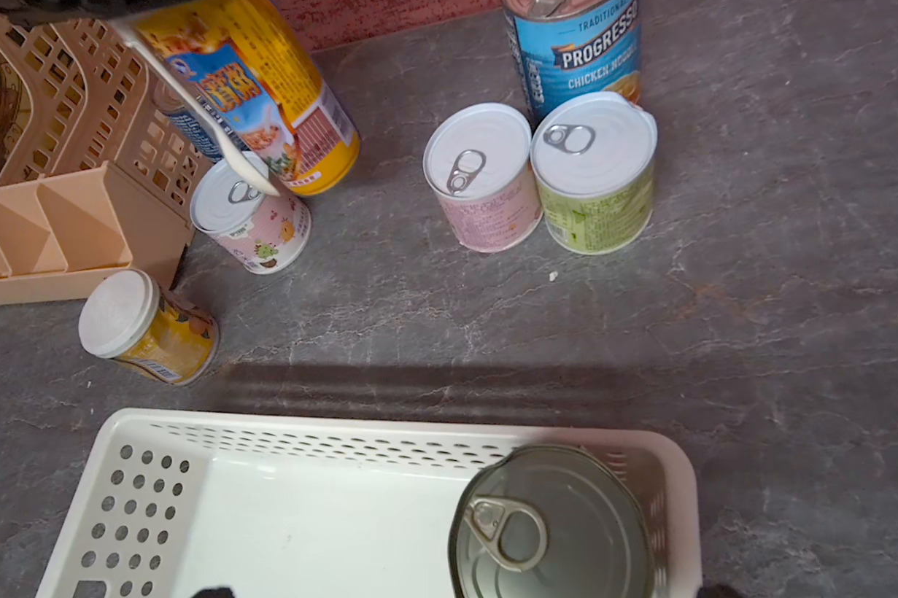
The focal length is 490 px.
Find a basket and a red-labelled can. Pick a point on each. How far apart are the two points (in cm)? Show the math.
Basket: pixel (134, 515), depth ≈ 31.8 cm
Red-labelled can: pixel (552, 561), depth ≈ 17.8 cm
Difference in the image plane ≈ 24.5 cm
Depth difference = 31.8 − 17.8 = 14.0 cm
Straight-line distance = √(difference in the image plane² + depth difference²) = √(24.5² + 14.0²) = 28.2 cm
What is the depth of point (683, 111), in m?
0.364
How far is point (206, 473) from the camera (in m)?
0.368
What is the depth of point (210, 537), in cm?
34.9
